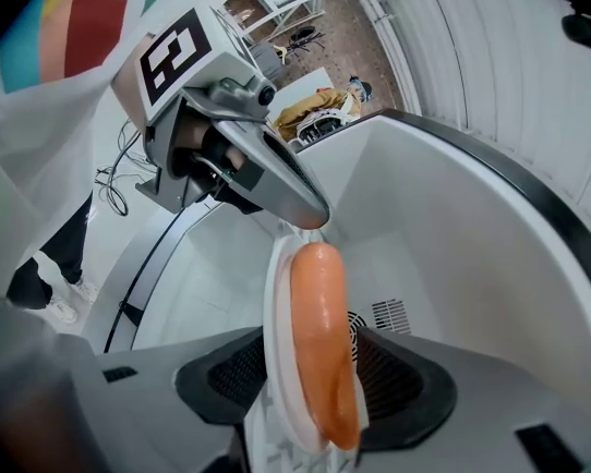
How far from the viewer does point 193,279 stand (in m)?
0.30

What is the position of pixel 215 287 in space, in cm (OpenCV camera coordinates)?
(-17.2, 10.5, 32.5)

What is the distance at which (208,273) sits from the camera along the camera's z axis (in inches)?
12.91

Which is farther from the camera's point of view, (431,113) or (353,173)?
(431,113)

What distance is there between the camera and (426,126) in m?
0.11

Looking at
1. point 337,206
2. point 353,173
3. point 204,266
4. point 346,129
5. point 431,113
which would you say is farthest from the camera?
point 431,113

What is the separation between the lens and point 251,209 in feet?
0.51

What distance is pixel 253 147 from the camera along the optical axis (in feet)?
0.33

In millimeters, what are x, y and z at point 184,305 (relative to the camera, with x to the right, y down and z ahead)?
(-207, 124, 261)

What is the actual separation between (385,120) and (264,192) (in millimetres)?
164

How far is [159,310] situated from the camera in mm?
223

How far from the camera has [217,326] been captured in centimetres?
28.9

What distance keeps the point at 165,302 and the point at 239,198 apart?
0.801 ft

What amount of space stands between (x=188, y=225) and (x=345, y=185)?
38.7 cm

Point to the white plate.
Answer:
(287, 405)

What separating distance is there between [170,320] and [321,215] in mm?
304

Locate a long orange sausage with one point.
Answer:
(325, 341)

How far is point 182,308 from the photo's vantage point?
0.26m

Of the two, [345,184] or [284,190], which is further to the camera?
[345,184]
